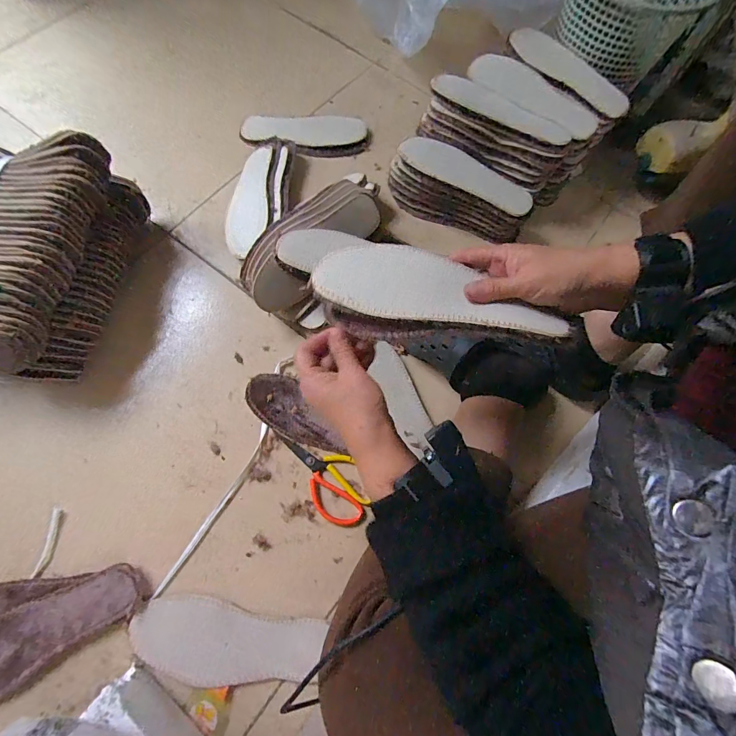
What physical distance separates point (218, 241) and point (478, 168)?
1.563 feet

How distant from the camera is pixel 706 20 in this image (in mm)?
711

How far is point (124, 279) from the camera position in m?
0.591

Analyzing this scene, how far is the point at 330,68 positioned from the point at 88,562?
1.049m

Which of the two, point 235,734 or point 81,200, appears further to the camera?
point 81,200

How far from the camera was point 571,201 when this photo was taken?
2.538 feet

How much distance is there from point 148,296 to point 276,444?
13.02 inches

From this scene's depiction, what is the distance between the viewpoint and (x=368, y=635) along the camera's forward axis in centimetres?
32.9

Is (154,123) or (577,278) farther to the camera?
(154,123)

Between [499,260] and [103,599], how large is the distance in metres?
0.629

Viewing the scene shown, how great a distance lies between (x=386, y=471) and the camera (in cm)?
31.4

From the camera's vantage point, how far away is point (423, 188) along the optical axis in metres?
0.655

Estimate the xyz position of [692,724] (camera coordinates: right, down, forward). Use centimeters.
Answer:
(9.1, 10.0, 10.4)

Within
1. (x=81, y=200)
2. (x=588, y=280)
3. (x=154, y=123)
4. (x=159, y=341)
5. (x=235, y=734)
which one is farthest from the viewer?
(x=154, y=123)

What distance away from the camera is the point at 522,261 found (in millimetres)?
339

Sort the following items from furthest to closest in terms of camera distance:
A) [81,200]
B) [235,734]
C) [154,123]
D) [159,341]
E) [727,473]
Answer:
[154,123] → [159,341] → [81,200] → [235,734] → [727,473]

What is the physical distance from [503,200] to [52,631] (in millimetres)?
898

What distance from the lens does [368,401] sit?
0.336 meters

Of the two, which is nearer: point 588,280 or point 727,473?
point 727,473

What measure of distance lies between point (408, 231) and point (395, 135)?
0.796 feet

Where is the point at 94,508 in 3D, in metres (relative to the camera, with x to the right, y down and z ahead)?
(-0.385, 0.197, 0.524)

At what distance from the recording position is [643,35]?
0.749 meters

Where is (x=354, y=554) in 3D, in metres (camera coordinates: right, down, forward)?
(-0.019, 0.262, 0.524)
